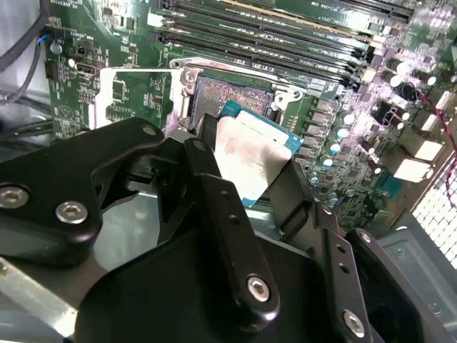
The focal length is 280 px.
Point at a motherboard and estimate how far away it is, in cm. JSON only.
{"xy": [337, 71], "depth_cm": 20.8}
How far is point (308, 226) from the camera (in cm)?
11.4
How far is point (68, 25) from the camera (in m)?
0.199
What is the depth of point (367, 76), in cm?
19.4
